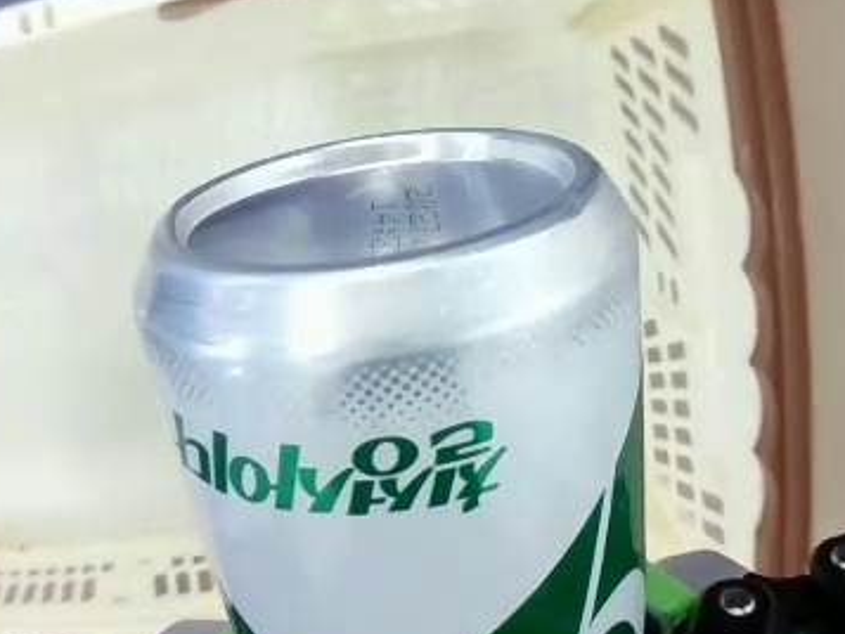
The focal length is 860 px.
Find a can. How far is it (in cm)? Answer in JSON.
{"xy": [391, 325], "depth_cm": 7.7}
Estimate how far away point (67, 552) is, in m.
0.436
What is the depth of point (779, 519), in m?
0.224
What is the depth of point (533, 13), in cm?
36.8
